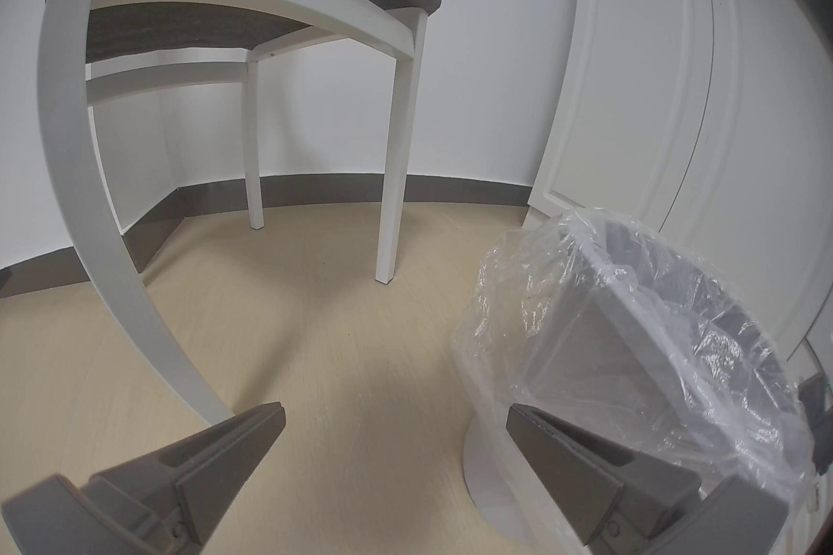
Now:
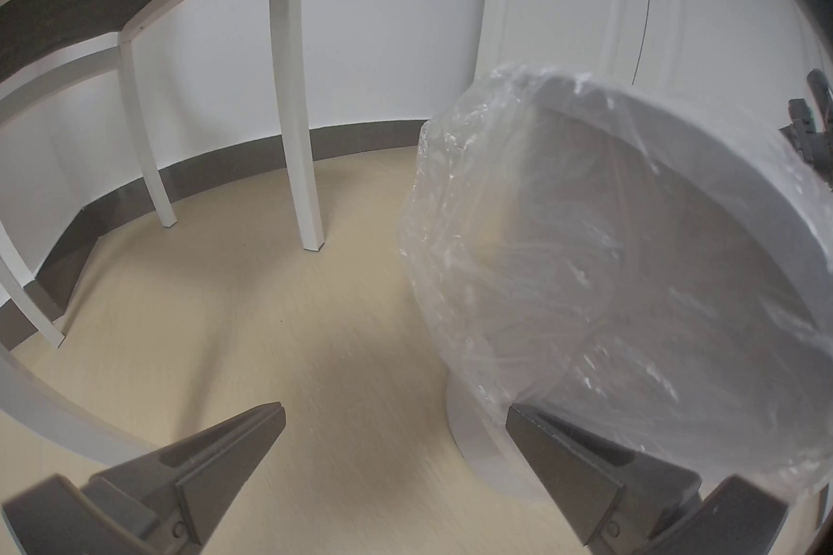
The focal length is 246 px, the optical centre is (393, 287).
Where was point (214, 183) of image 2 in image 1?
[301, 201]
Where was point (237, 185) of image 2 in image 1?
[321, 208]
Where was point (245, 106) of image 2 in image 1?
[342, 142]
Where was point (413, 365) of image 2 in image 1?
[450, 394]
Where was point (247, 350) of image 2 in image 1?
[316, 350]
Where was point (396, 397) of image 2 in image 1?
[432, 416]
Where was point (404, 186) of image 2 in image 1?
[467, 242]
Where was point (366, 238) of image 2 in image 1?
[428, 282]
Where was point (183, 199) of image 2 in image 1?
[272, 207]
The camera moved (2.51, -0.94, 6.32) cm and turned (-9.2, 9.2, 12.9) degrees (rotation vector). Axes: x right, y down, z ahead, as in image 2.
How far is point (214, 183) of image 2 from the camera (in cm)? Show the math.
In image 1: (301, 201)
Lens distortion: too large to triangulate
Estimated depth ≈ 52.9 cm
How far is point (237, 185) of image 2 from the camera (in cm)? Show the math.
In image 1: (321, 208)
Lens distortion: too large to triangulate
Estimated depth ≈ 53.9 cm
